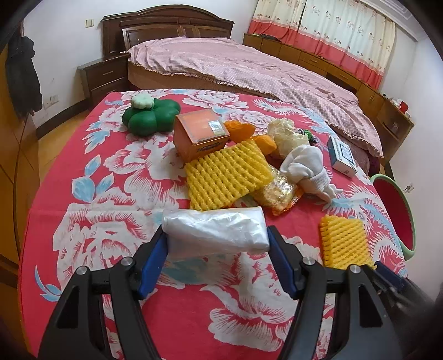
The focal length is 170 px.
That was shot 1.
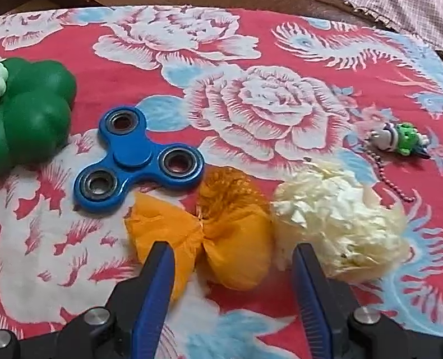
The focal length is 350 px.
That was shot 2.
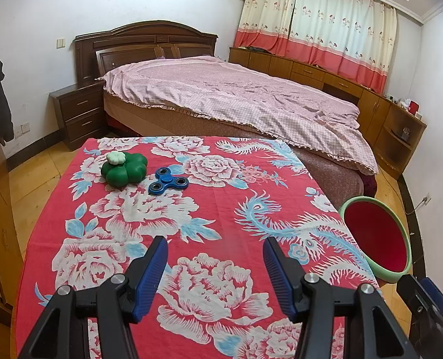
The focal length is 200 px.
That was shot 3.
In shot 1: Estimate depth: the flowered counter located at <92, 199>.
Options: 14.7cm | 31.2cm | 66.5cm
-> 14.7cm
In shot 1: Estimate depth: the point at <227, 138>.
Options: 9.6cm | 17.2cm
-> 17.2cm
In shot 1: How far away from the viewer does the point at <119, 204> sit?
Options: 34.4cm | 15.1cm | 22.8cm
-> 15.1cm
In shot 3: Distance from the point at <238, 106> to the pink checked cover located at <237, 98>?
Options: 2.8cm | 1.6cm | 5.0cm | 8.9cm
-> 8.9cm
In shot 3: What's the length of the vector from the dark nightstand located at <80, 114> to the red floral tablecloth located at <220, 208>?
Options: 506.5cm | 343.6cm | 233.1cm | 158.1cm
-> 158.1cm
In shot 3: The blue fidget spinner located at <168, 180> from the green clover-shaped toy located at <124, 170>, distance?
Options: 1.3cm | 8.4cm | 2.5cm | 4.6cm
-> 8.4cm
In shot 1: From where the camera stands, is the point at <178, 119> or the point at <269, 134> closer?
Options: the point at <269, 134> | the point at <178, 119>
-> the point at <178, 119>
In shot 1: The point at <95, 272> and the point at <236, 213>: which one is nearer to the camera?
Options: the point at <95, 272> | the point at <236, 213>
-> the point at <95, 272>
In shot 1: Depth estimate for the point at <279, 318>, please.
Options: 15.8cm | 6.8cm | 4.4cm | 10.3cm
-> 10.3cm
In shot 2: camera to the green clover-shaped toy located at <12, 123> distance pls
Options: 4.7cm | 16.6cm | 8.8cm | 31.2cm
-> 16.6cm
